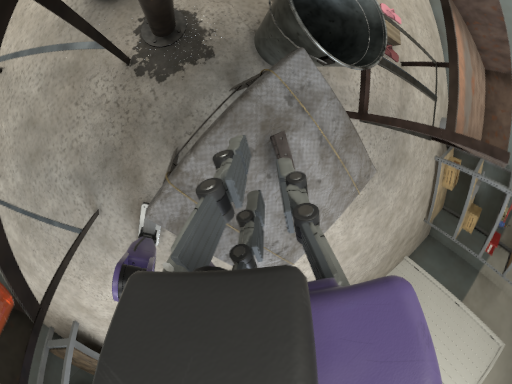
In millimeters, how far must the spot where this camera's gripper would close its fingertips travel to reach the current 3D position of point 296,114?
183

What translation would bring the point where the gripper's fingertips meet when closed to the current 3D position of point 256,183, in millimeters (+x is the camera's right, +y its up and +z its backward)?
(-8, 7, -157)

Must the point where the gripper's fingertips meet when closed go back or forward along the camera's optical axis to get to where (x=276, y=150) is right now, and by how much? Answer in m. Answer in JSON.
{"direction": "forward", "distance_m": 0.139}

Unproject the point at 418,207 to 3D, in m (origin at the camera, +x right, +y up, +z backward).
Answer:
(1.766, -0.168, -1.623)

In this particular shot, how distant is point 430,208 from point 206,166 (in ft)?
8.43

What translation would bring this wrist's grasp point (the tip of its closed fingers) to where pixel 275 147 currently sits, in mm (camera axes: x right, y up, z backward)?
(21, 61, -137)

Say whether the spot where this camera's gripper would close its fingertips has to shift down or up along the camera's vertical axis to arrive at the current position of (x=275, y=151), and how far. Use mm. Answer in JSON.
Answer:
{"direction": "up", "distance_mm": 54}

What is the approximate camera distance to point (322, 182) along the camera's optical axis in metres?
0.35

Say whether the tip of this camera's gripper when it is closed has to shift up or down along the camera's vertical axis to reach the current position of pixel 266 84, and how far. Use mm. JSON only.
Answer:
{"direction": "up", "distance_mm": 148}

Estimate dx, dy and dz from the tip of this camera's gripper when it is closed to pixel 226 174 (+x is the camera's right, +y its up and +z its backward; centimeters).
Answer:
(-2.5, 0.3, 4.7)

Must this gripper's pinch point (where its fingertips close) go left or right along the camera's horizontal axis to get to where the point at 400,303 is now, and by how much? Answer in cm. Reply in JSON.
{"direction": "right", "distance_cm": 2.3}

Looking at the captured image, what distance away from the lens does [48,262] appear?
62.7 centimetres

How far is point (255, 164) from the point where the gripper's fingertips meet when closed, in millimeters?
148

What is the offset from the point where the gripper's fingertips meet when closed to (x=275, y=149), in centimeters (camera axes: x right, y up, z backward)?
(2.1, 5.8, -13.9)

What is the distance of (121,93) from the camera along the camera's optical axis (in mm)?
545

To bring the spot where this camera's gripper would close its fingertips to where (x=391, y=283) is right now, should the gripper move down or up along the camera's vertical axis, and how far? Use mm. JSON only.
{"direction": "down", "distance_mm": 28}

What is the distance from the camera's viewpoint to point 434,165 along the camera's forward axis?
1472 millimetres

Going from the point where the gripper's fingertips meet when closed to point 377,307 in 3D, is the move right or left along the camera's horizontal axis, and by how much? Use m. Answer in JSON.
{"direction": "right", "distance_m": 0.017}
